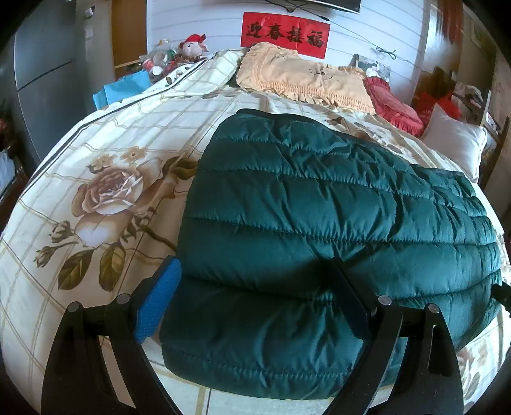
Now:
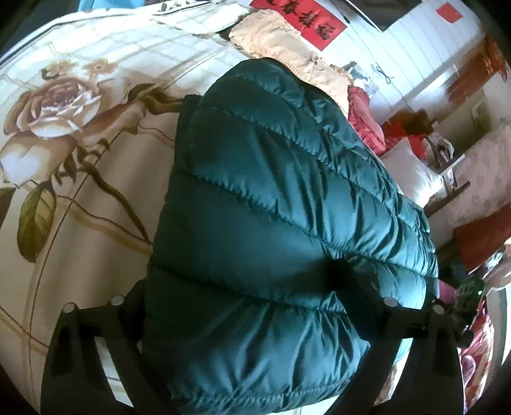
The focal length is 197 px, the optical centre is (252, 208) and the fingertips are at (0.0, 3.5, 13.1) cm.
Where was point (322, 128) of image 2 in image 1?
[286, 148]
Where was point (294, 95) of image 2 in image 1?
[260, 134]
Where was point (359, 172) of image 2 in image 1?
[328, 169]
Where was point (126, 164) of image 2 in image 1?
[170, 220]
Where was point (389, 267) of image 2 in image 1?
[394, 245]
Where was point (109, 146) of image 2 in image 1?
[155, 211]
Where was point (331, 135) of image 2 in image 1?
[299, 150]
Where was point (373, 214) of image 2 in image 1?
[351, 198]
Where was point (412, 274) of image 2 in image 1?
[432, 247]
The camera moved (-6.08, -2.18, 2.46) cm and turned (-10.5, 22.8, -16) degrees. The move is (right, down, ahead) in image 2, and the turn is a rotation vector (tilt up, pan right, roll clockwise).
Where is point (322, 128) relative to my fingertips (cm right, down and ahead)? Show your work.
In image 1: (286, 148)
Lens distortion: large, but it has little effect on this depth
With the camera's turn undone = (286, 148) rotated by (10.5, -22.8, 16) degrees = (229, 108)
Parallax in x = 229 − 322 = -93 px
Pixels from centre = 229 − 252 = -23 px
Depth = (focal length × move right − pixels from centre × move ahead) / parallax = (197 × (-6.08) − (-23) × 2.46) / (-93) = (-1197.76 − (-56.58)) / (-93) = -1141.18 / (-93) = 12.3 cm
Right of the camera ≈ 4.8 cm
Down from the camera ≈ -5.6 cm
Offset = (right, down, depth) − fingertips = (4.8, -5.6, 12.3) − (0.0, 3.5, 13.1) = (4.8, -9.1, -0.8) cm
If I closed now, would that point be between the fingertips? no
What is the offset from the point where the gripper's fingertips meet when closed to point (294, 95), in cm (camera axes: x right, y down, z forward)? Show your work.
In image 1: (260, 134)
Lens distortion: large, but it has little effect on this depth
With the camera's turn undone = (260, 134) rotated by (10.5, -22.8, 16) degrees = (206, 79)
Parallax in x = 206 − 294 = -88 px
Pixels from centre = 206 − 252 = -46 px
Depth = (focal length × move right − pixels from centre × move ahead) / parallax = (197 × (-6.08) − (-46) × 2.46) / (-88) = (-1197.76 − (-113.16)) / (-88) = -1084.6 / (-88) = 12.3 cm
Right of the camera ≈ 3.0 cm
Down from the camera ≈ -8.1 cm
Offset = (right, down, depth) − fingertips = (3.0, -8.1, 12.3) − (0.0, 3.5, 13.1) = (3.0, -11.6, -0.8) cm
If I closed now, would that point be between the fingertips? no
